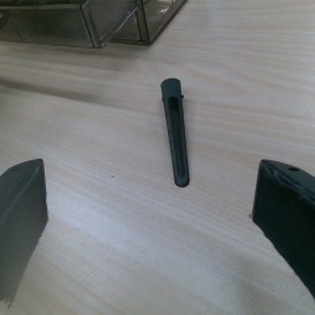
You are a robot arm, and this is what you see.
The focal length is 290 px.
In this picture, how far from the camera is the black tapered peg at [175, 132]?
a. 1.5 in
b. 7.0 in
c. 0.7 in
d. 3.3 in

b.

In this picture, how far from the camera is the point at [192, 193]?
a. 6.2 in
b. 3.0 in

a.

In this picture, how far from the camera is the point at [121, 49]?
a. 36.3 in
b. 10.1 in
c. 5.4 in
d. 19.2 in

b.

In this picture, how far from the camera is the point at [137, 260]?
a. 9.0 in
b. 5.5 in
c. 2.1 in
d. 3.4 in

b.

